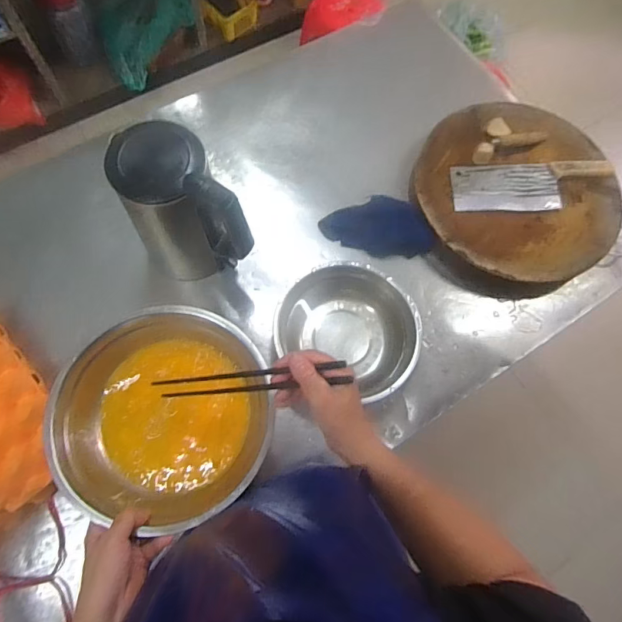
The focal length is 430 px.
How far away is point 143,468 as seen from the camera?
58.0 centimetres

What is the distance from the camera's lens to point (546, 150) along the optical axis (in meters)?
0.860

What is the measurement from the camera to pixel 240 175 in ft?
2.781

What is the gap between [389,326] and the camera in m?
0.709

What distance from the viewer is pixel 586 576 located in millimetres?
1431

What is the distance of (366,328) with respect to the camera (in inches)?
29.38

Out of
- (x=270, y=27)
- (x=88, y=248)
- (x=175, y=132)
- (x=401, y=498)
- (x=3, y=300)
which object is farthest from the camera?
(x=270, y=27)

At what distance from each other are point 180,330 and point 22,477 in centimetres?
28.8

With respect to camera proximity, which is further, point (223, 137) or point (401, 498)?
point (223, 137)

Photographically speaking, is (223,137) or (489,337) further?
(223,137)

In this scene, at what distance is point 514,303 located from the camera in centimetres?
81.3

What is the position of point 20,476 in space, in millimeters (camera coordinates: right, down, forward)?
(-398, 227, 576)

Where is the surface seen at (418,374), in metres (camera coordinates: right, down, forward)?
(0.185, 0.110, 0.754)

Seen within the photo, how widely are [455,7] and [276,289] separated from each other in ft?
6.900

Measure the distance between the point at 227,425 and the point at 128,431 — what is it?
0.442 feet

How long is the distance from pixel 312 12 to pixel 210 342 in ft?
5.790

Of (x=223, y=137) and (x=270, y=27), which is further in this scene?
(x=270, y=27)

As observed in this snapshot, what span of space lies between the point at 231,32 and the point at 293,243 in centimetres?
164.1

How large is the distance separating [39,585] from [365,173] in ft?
2.862

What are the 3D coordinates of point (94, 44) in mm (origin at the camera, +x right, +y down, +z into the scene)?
(-898, -1106, 1729)

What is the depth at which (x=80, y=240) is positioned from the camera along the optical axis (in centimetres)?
85.4

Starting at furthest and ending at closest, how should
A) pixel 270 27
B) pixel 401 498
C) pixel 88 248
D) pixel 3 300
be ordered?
pixel 270 27
pixel 88 248
pixel 3 300
pixel 401 498

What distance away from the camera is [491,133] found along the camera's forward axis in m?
0.840
